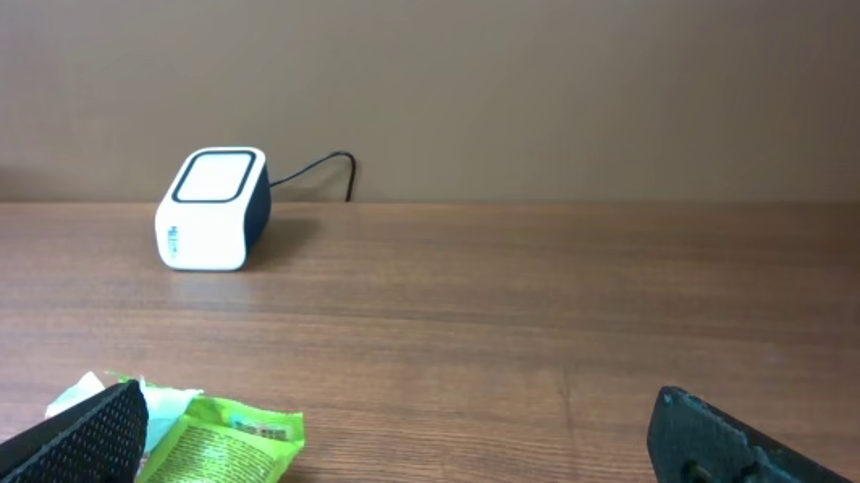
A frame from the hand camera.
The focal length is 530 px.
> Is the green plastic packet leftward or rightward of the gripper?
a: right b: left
b
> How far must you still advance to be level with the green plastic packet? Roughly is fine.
5in
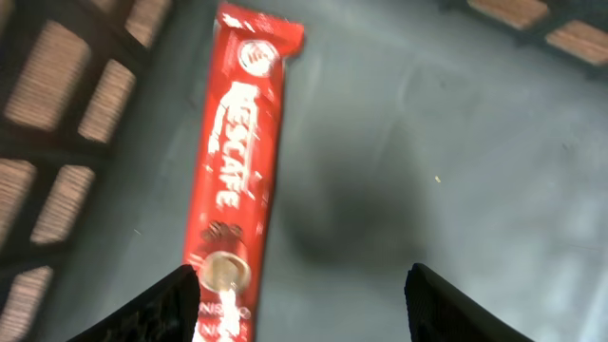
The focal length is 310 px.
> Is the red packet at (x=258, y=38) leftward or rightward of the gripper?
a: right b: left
b
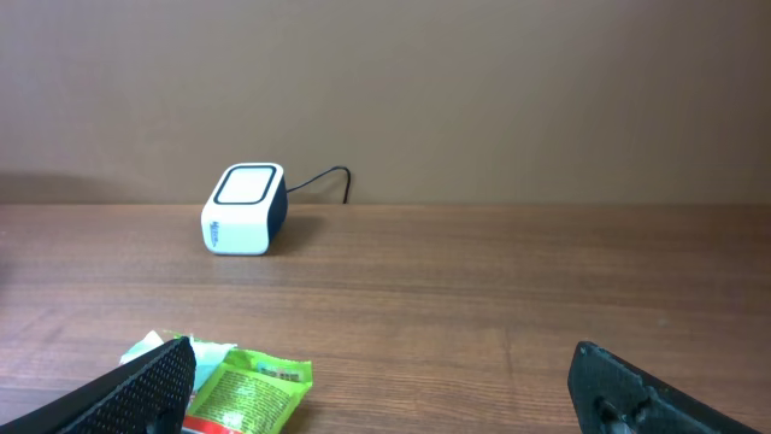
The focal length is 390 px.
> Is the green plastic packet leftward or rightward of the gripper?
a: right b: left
b
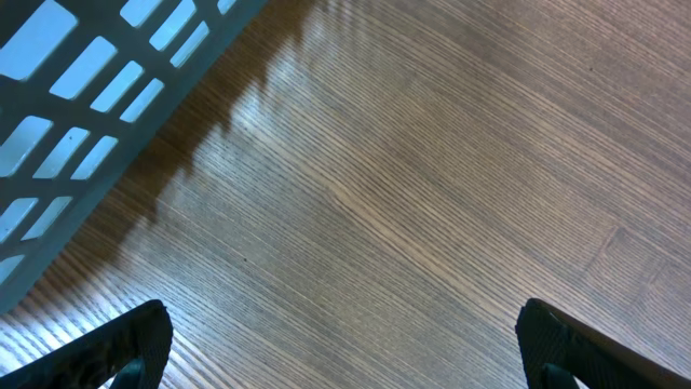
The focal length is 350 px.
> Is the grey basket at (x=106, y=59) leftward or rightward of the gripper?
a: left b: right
a
